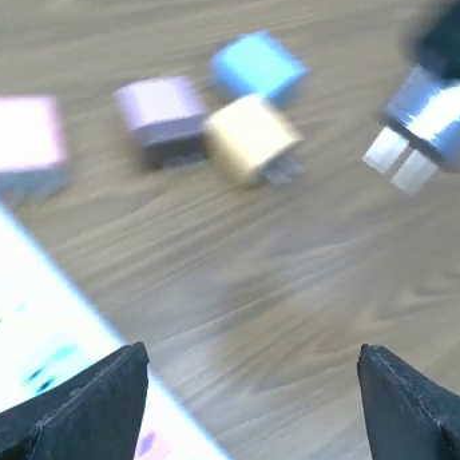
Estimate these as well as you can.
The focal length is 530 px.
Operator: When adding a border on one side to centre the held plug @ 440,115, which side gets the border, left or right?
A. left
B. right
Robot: B
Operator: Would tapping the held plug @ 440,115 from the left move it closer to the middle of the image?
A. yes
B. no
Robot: B
